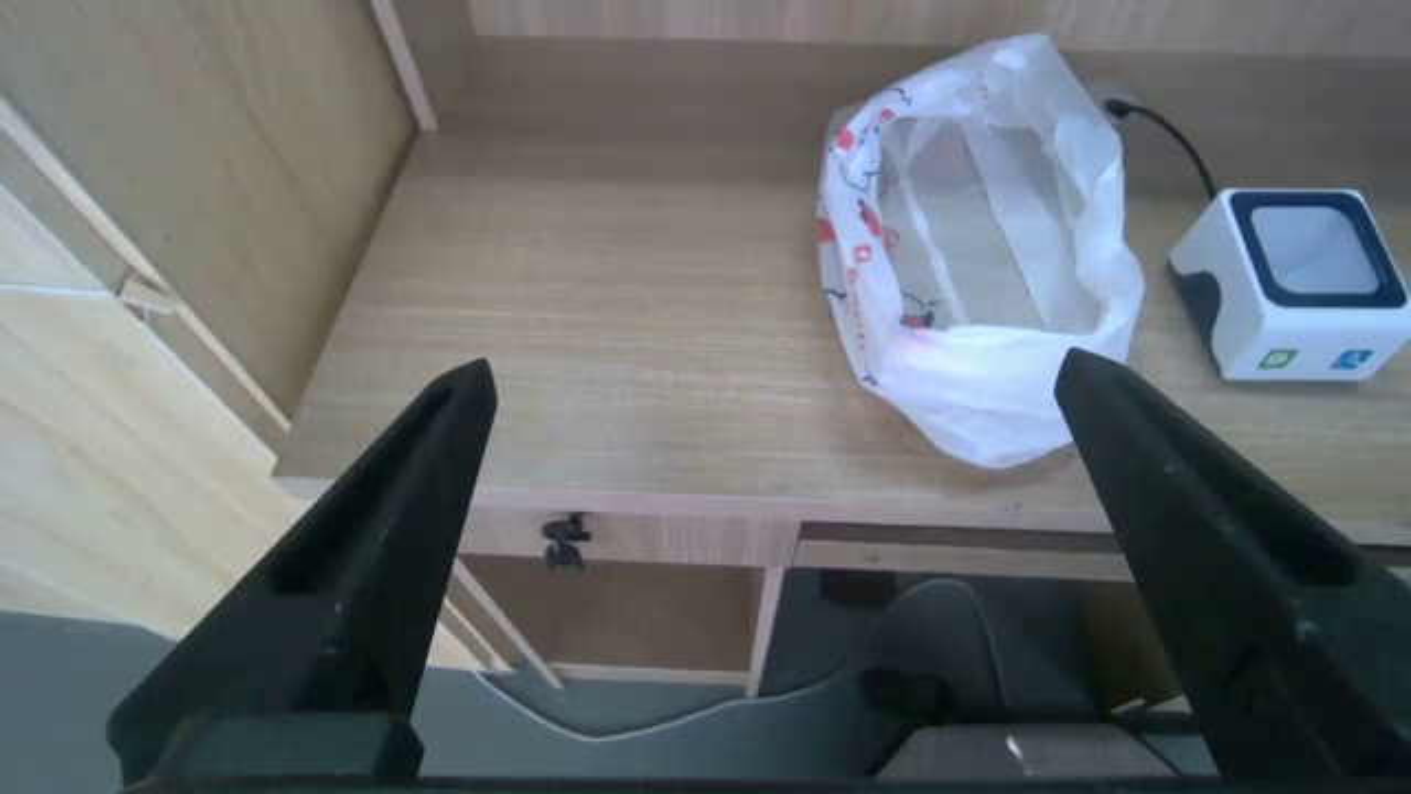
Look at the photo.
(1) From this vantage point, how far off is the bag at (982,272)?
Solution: 20.6 inches
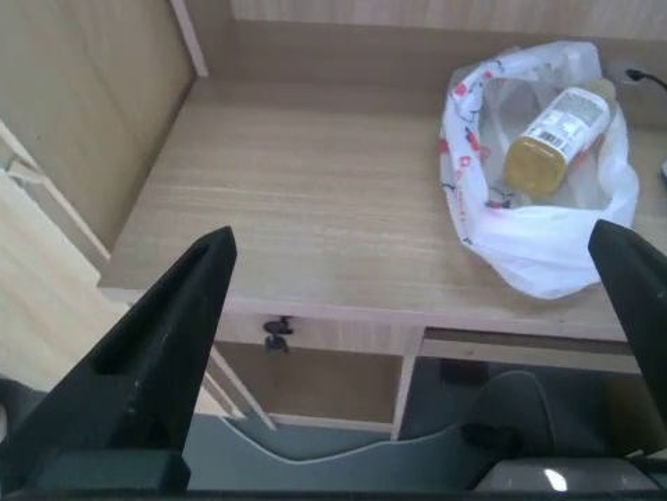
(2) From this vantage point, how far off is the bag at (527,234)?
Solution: 15.1 inches
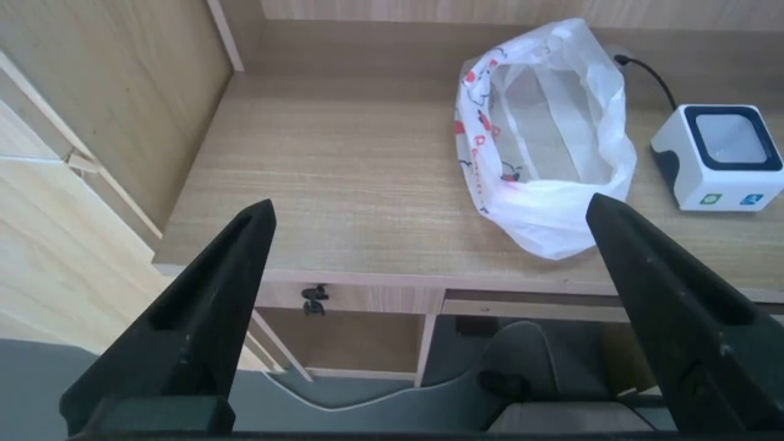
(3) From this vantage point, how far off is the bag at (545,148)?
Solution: 20.7 inches
